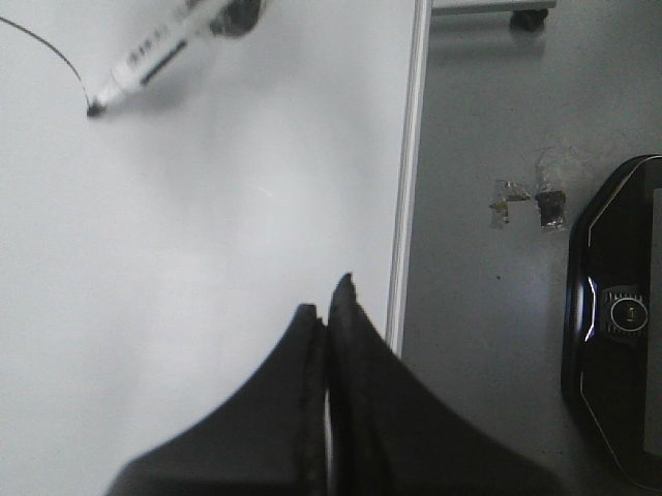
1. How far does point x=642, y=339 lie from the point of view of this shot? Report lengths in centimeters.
Close to 76.1 cm.
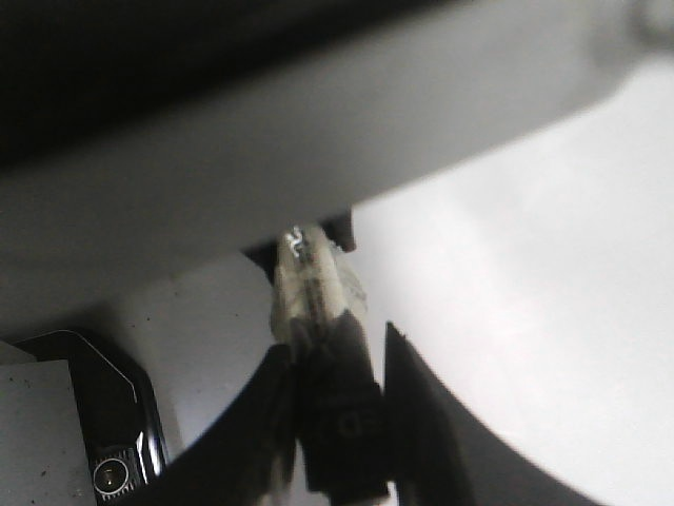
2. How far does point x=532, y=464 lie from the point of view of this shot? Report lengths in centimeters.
Close to 6.8 cm.
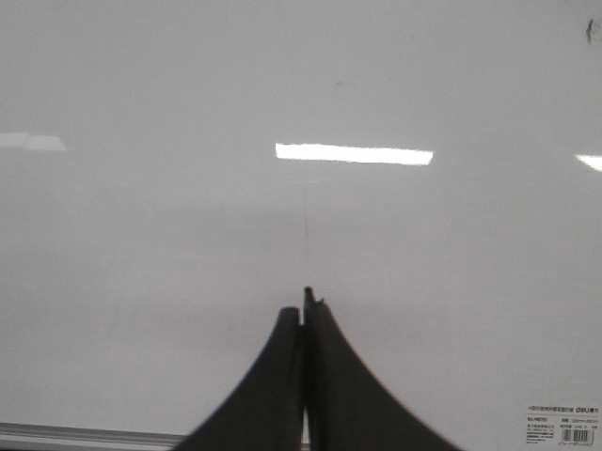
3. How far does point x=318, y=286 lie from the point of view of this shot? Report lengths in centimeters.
Close to 30.2 cm.
